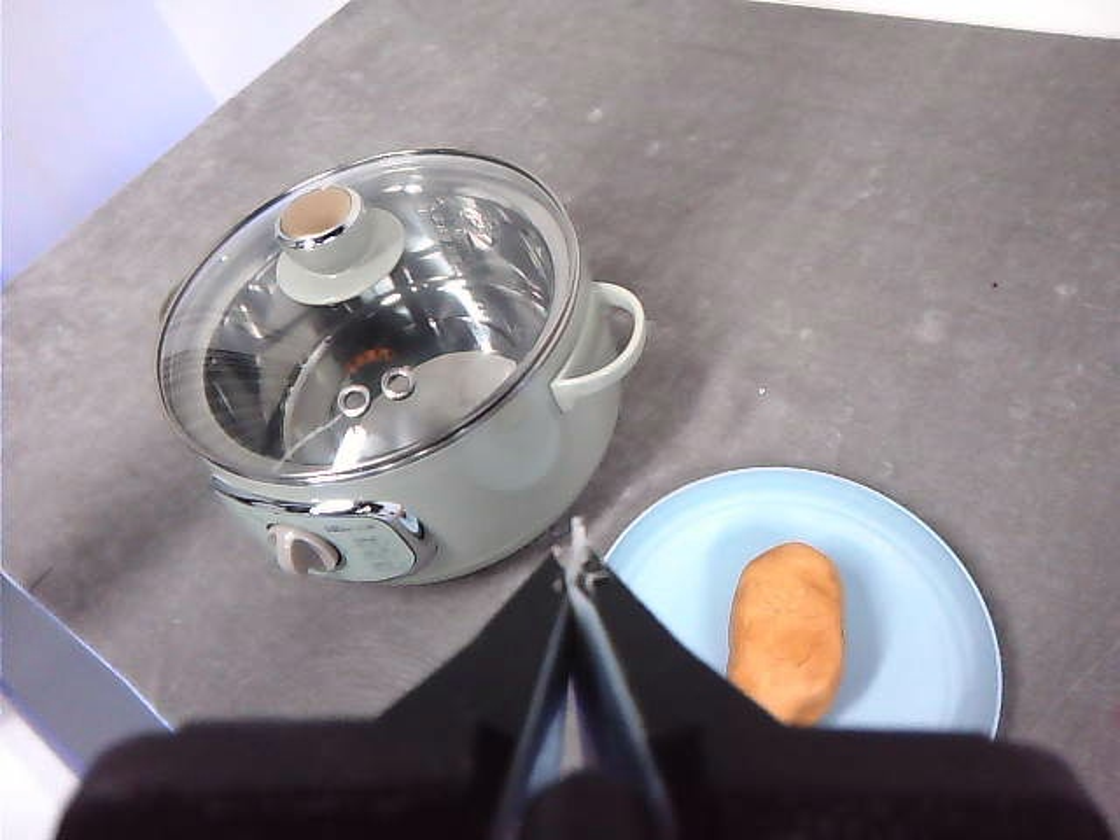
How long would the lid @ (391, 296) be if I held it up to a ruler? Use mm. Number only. 235
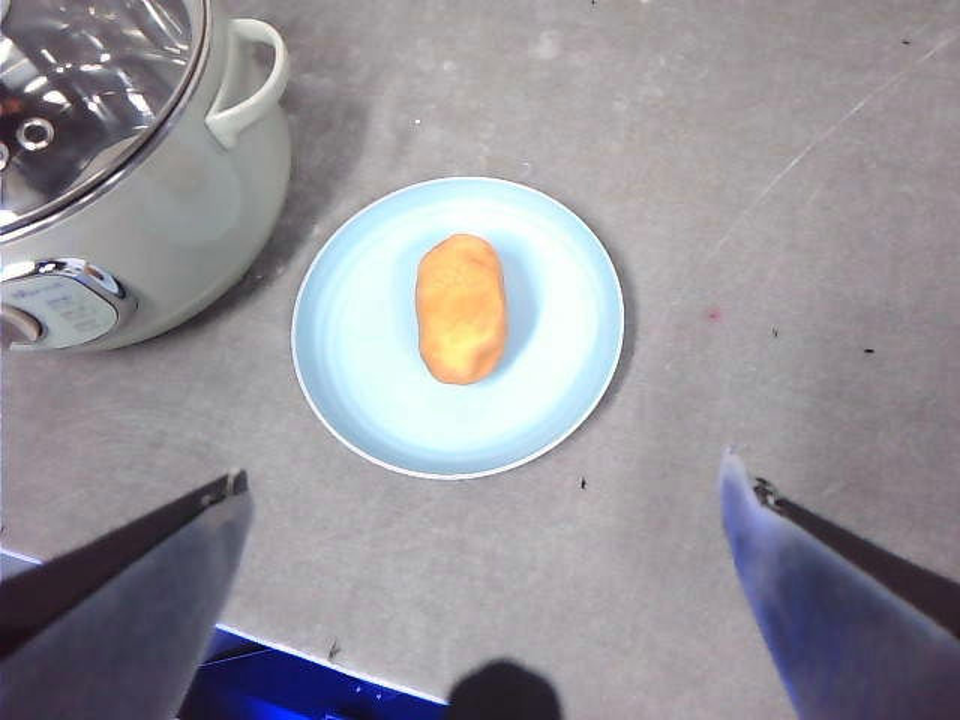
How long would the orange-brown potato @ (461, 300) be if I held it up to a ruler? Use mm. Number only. 87
